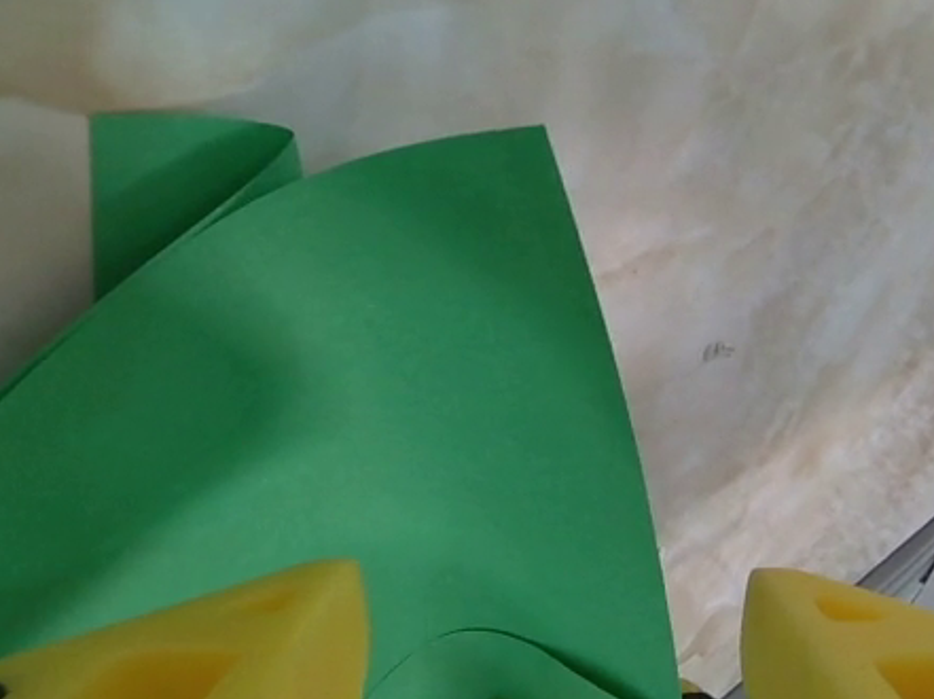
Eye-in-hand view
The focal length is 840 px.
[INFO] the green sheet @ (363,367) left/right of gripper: Left.
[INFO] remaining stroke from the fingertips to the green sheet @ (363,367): 2.1 centimeters.
